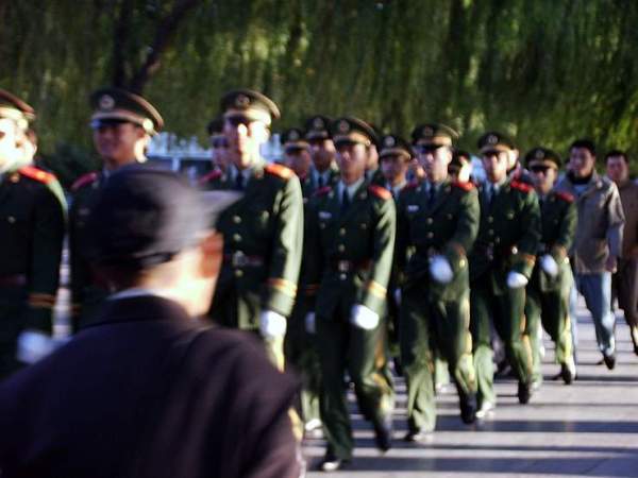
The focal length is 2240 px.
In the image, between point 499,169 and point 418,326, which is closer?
point 418,326

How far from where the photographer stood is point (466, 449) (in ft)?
41.9

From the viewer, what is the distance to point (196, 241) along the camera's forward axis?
12.0 ft

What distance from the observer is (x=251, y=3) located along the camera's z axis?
21.4m

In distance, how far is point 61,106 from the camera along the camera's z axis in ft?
69.0

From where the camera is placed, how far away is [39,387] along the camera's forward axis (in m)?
3.48

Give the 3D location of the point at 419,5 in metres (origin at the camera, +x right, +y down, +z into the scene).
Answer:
(1.00, -2.32, 22.27)

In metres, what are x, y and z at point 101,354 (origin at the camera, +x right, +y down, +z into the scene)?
(-0.34, 0.18, 3.48)

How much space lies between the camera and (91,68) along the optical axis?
2100cm

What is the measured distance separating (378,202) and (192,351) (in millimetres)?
8627

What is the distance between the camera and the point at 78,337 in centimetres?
355

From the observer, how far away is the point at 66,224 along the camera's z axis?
961 centimetres

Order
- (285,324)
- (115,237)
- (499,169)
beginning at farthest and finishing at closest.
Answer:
1. (499,169)
2. (285,324)
3. (115,237)

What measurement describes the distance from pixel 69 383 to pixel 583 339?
2106 cm

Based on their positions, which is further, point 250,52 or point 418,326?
point 250,52

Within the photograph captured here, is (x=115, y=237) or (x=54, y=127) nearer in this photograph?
(x=115, y=237)

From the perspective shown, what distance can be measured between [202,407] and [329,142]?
13206 millimetres

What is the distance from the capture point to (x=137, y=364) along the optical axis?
3441mm

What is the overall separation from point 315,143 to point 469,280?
1.93 m

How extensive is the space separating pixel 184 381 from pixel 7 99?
650 centimetres

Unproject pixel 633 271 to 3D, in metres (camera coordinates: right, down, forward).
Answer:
(2.73, 0.28, 19.53)

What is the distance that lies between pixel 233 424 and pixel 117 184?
49 cm

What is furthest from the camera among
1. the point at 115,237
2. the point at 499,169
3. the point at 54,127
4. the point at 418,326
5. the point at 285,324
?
the point at 54,127
